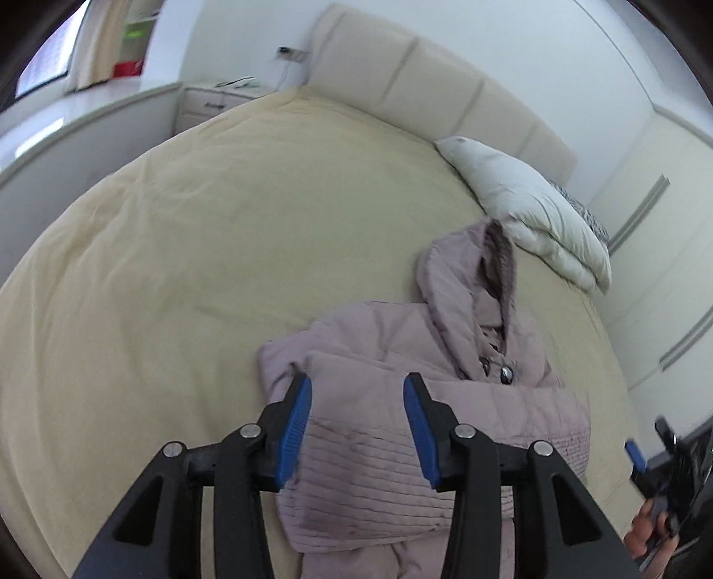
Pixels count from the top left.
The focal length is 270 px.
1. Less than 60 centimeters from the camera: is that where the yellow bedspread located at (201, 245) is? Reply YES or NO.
YES
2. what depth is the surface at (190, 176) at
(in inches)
Its depth is about 13.3 inches.
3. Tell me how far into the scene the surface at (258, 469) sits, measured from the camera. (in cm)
6.4 centimeters from the camera.
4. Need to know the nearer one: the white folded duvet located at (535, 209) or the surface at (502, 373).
That's the surface at (502, 373).
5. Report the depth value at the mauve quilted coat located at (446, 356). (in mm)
That's 294 millimeters.
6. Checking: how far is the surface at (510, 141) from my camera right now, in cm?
About 119.6 centimeters from the camera.
